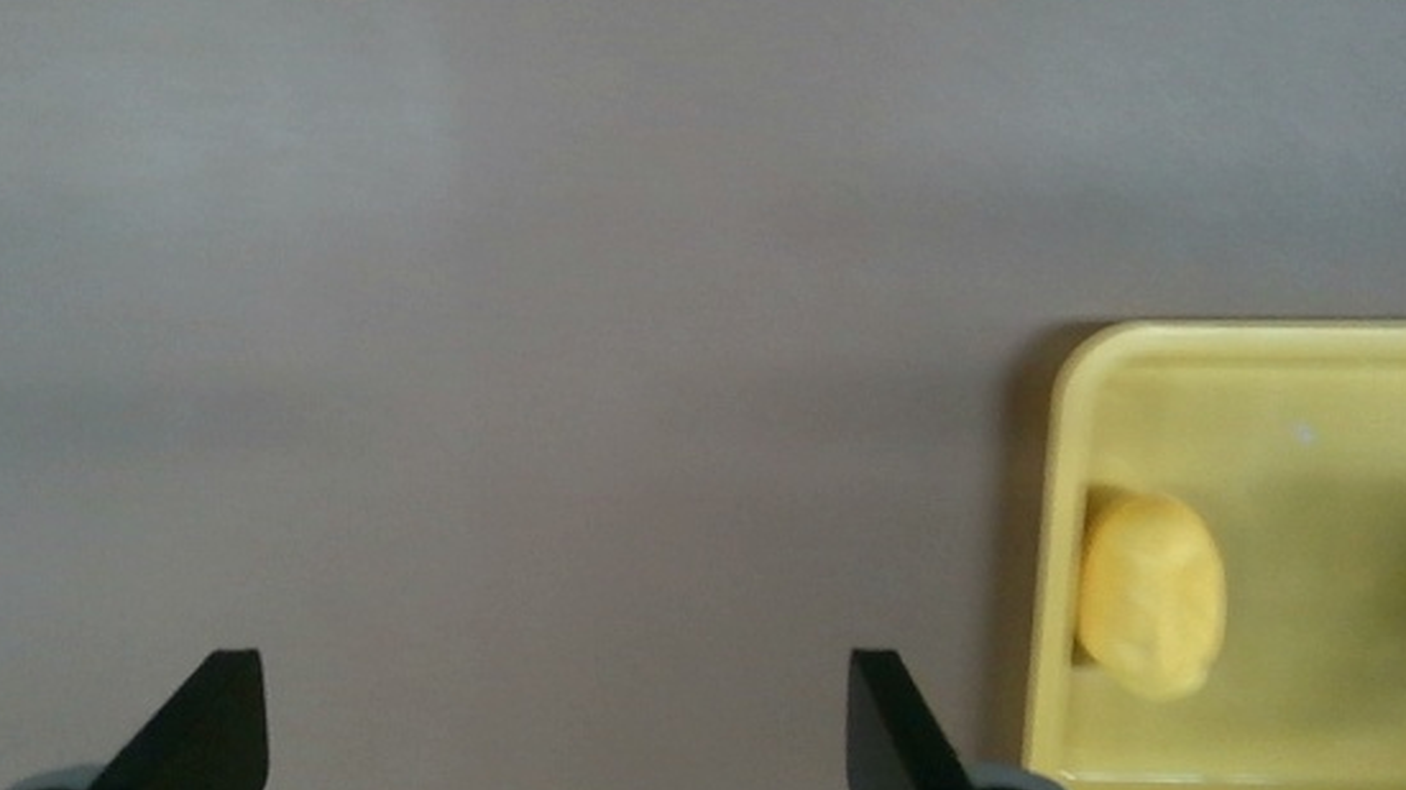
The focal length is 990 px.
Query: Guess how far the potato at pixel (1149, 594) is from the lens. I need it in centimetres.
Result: Depth: 43.1 cm.
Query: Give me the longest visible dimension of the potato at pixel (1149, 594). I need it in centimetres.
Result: About 9.1 cm.
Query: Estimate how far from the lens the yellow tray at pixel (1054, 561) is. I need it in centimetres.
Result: 46.1 cm from the camera.
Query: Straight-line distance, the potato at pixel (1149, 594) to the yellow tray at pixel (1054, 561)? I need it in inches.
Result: ~1.7 in
